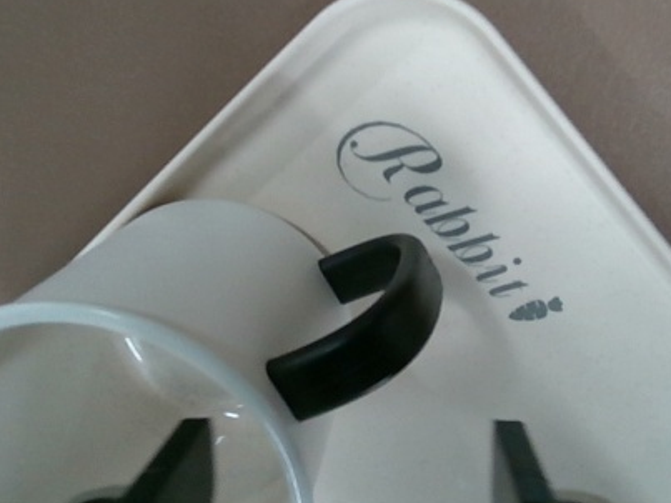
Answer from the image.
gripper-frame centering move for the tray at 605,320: right 79mm; up 28mm
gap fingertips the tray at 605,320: 95mm
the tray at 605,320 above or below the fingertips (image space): above
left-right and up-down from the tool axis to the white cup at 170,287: left 39mm; up 50mm
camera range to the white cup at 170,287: 145mm
